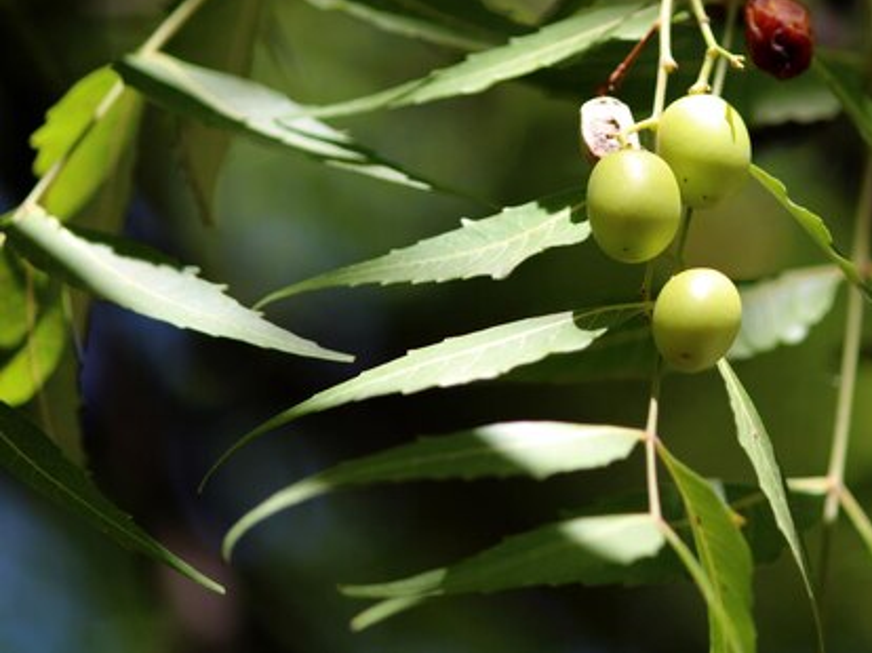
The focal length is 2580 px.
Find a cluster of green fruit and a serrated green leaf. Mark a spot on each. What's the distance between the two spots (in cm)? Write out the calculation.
Cluster of green fruit: pixel (656, 220), depth ≈ 30.0 cm
Serrated green leaf: pixel (460, 363), depth ≈ 30.5 cm
Gap across the image ≈ 2.9 cm
Depth gap = 30.5 - 30.0 = 0.5 cm
Straight-line distance = √(gap across the image² + depth gap²) = √(2.9² + 0.5²) = 2.9 cm
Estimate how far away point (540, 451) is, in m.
0.34
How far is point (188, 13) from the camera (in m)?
0.39
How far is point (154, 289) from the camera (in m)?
0.33
